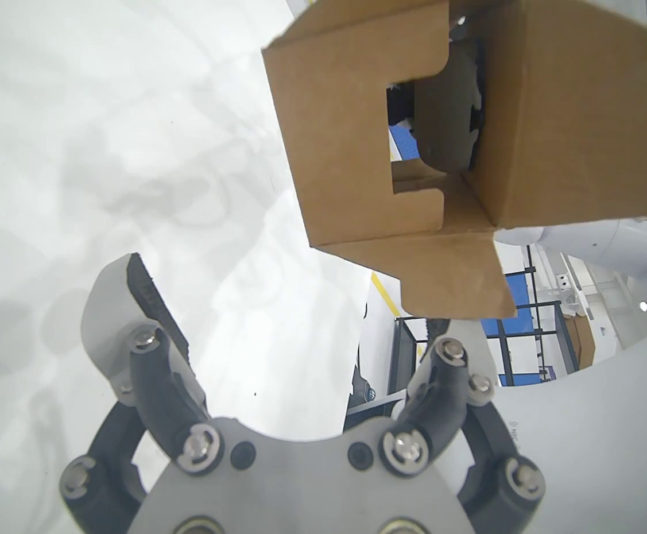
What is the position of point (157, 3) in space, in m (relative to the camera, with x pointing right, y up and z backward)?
(-0.159, 0.254, -0.232)

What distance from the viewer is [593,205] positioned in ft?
0.261

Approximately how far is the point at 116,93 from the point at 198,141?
7.5 centimetres

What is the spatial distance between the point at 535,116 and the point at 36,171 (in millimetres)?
239

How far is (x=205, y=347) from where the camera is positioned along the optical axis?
0.740 feet

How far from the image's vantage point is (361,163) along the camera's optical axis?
0.101 metres

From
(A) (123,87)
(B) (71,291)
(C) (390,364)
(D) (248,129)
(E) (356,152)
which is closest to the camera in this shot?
(E) (356,152)

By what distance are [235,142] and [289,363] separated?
25.7 centimetres

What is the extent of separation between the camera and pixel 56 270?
0.145 meters

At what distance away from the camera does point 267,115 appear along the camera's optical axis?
359 millimetres

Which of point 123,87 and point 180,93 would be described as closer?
point 123,87

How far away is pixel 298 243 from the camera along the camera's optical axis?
1.226 feet

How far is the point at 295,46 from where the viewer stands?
77 mm

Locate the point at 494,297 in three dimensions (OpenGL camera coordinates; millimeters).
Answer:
(61, -11, -101)

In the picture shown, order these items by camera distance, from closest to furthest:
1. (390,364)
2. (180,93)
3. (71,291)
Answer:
(71,291) → (180,93) → (390,364)

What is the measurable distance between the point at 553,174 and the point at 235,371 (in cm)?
25.5

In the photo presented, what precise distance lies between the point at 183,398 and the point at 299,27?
10.4 cm

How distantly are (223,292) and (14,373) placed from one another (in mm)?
149

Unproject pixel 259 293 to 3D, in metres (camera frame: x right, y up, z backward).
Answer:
(-0.068, -0.029, -0.293)

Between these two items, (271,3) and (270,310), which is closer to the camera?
(270,310)

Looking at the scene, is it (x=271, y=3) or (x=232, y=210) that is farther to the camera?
(x=271, y=3)

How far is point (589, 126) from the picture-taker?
6.9 cm

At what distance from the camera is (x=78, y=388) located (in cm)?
14.4
